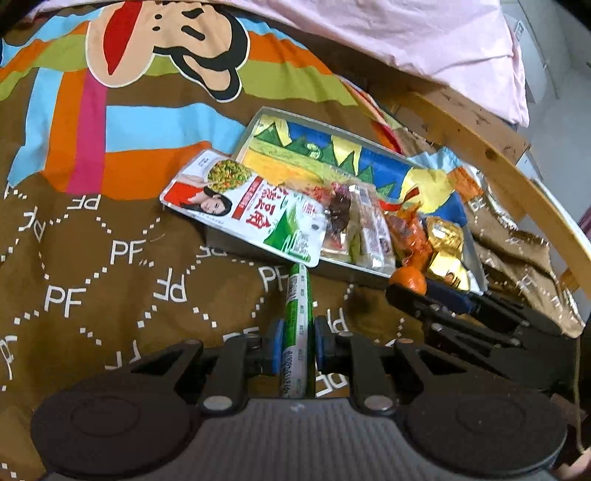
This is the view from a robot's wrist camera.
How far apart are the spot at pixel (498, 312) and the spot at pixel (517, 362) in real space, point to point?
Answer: Best guess: 7.5cm.
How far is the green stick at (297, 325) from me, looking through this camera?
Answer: About 14.0cm.
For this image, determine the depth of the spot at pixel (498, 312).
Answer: It's 17.1cm away.
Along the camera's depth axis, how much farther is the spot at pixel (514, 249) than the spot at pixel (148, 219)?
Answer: 10.1cm farther.
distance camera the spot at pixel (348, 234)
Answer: Estimated at 28.8cm.
